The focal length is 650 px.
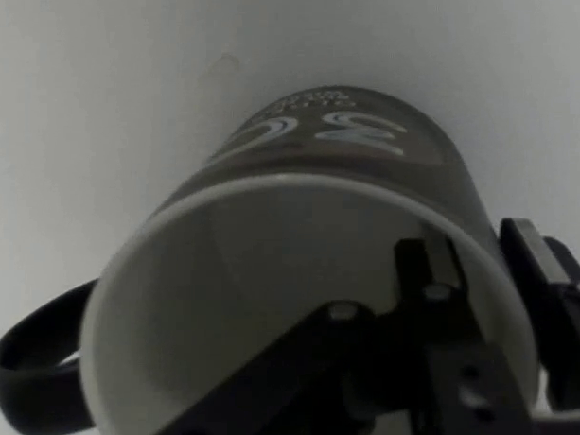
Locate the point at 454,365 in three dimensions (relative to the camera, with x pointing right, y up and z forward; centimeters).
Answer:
(2.5, -2.2, 9.6)

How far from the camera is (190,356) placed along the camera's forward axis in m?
0.18

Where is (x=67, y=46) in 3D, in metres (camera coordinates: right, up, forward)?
(-0.067, 0.053, 0.203)

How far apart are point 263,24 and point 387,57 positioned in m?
0.04

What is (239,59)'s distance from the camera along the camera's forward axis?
0.644 feet

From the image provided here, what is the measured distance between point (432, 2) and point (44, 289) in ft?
0.54

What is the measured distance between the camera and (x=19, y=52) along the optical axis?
8.11 inches

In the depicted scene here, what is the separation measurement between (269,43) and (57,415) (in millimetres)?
114

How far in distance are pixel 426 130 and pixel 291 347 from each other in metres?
0.09

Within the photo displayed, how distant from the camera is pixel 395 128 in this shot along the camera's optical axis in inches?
6.32

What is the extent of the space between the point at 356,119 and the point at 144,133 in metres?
0.08

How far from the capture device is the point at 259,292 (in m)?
0.23

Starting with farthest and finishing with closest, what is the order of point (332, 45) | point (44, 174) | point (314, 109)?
point (44, 174) > point (332, 45) > point (314, 109)

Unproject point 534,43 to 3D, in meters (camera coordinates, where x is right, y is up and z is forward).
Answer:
(0.071, 0.051, 0.181)

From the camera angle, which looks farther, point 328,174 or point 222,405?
point 328,174

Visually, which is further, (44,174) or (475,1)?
(44,174)

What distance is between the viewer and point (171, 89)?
0.666 ft

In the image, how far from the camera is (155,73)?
0.20m

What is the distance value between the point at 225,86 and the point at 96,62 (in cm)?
4.0

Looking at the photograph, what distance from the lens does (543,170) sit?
0.19m

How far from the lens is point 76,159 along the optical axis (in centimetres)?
21.7

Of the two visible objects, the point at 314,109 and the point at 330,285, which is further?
the point at 330,285

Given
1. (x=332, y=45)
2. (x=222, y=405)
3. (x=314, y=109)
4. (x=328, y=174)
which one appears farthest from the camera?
(x=332, y=45)
